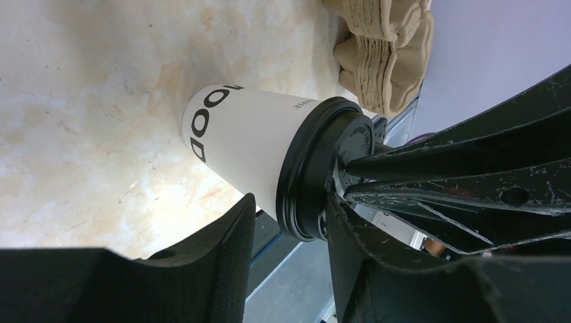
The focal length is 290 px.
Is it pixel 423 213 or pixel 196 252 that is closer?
pixel 196 252

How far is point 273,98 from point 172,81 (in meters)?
0.073

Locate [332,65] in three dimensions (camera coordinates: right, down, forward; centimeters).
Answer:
(5.1, -11.6, 35.0)

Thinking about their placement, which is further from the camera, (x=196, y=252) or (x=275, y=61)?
(x=275, y=61)

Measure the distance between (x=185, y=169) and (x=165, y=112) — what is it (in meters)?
0.052

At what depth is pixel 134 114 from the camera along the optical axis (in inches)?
7.20

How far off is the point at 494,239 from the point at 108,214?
0.231 meters

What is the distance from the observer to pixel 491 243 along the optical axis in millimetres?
148

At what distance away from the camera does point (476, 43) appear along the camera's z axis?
1.944ft

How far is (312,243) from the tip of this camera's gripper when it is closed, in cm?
36.7

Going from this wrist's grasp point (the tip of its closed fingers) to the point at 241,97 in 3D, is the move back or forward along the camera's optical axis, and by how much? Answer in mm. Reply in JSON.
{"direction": "forward", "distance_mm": 38}

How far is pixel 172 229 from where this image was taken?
0.795ft

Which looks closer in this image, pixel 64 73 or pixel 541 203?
pixel 541 203

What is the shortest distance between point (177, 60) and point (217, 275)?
0.167m

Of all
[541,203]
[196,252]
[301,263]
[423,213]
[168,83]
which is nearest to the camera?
[196,252]

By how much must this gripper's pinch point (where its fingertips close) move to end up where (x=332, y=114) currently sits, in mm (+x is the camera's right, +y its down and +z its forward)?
(22, -44, 4)

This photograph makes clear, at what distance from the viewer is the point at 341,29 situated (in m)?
0.334

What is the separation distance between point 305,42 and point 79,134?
21.4 centimetres

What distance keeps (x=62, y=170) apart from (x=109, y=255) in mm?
167

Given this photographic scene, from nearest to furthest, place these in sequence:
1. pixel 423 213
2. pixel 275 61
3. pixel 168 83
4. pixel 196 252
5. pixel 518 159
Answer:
1. pixel 196 252
2. pixel 518 159
3. pixel 423 213
4. pixel 168 83
5. pixel 275 61

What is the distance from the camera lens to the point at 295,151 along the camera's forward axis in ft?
0.474

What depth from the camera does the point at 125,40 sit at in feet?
0.536

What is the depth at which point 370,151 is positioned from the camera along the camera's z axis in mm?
191

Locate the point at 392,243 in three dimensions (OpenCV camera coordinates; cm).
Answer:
(2.9, 2.3, 8.3)

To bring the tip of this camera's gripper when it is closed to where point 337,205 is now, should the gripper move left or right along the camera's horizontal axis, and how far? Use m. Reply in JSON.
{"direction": "right", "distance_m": 0.019}

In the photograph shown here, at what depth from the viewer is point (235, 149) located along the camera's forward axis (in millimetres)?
171

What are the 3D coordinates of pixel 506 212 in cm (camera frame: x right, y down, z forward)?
(10.8, 2.6, 14.4)
